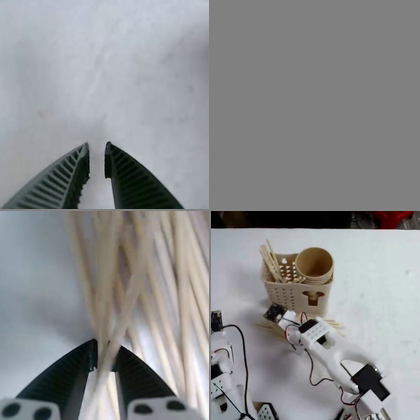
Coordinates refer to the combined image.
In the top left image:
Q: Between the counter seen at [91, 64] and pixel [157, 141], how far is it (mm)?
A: Around 77 mm
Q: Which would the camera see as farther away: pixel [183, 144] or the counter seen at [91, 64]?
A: The counter seen at [91, 64]
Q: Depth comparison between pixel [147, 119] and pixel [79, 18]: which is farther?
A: Pixel [79, 18]
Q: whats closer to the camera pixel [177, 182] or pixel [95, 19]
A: Pixel [177, 182]
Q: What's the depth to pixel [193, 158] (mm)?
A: Around 144 mm
